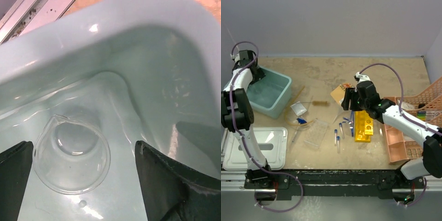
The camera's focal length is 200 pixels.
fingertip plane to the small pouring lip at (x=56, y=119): 2 inches
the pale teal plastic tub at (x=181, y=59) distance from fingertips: 4 inches
